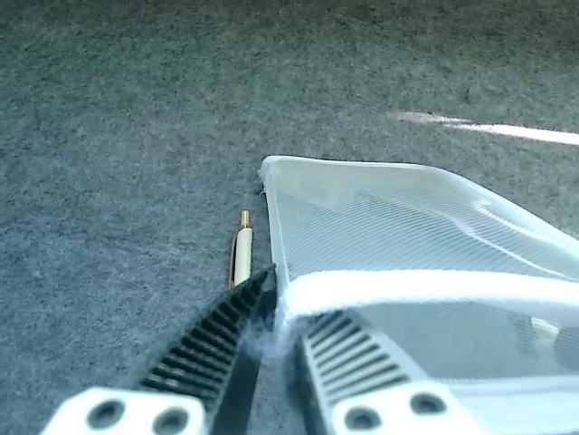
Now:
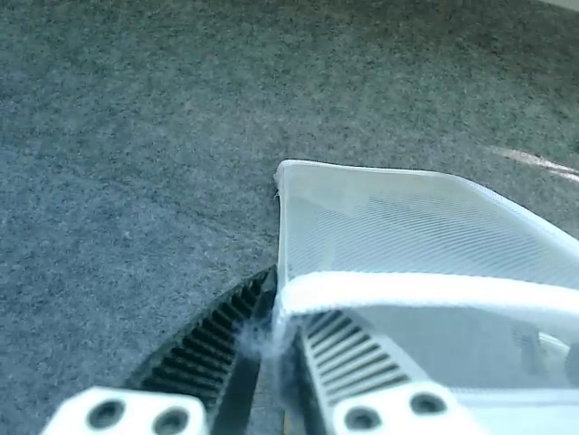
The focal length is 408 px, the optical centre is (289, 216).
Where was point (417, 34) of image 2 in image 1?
[298, 19]
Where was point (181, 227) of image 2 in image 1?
[93, 255]
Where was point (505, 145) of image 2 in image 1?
[398, 110]
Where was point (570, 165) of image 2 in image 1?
[461, 116]
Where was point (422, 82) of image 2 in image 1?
[310, 65]
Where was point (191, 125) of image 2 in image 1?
[87, 150]
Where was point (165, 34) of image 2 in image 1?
[45, 64]
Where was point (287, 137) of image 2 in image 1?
[187, 143]
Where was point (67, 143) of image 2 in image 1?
out of view
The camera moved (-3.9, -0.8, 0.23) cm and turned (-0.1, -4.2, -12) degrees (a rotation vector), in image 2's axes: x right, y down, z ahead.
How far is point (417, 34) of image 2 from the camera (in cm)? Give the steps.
In image 1: (298, 19)
Lens distortion: small
Without the rotation = (298, 19) rotated by (0.1, 4.2, 12) degrees = (369, 26)
Shift in x = 369 - 417 = -48 px
Pixels from centre = 369 - 289 = 80 px
Depth = (focal length * move right - pixels from centre * move ahead) / shift = (408 * (-3.9) - 80 * 0.23) / (-48) = (-1591.2 - 18.4) / (-48) = -1609.6 / (-48) = 33.5 cm
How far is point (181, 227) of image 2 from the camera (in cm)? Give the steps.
In image 1: (93, 255)
Lens distortion: small
Without the rotation = (93, 255) rotated by (0.1, 4.2, 12) degrees = (125, 216)
Shift in x = 125 - 181 = -56 px
Pixels from centre = 125 - 289 = -164 px
Depth = (focal length * move right - pixels from centre * move ahead) / shift = (408 * (-3.9) - (-164) * 0.23) / (-56) = (-1591.2 - (-37.72)) / (-56) = -1553.48 / (-56) = 27.7 cm
